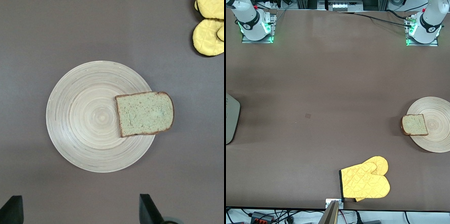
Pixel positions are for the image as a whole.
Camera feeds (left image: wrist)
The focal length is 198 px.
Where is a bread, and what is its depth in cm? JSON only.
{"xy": [144, 114], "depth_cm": 50.8}
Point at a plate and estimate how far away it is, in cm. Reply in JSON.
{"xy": [82, 117], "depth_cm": 55.9}
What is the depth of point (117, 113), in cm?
55.5
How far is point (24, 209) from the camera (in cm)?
59.7
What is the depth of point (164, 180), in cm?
56.7
